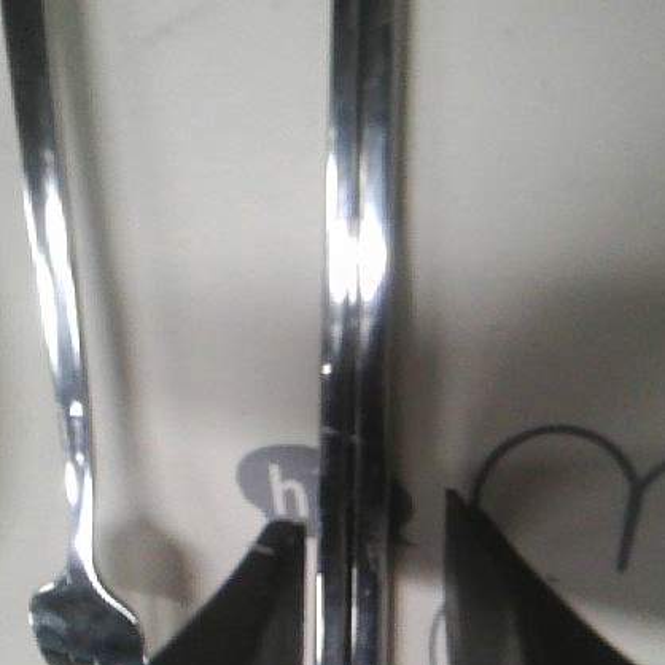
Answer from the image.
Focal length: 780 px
How far do I need to slide sideways to line up with the utensil @ 353,619? Reply in plain English.
Roughly 0.005 m left.
How much do I need to move up or down, in my own frame, to center the gripper on the utensil @ 353,619? Reply in plain English.
Jog 0.022 m down.
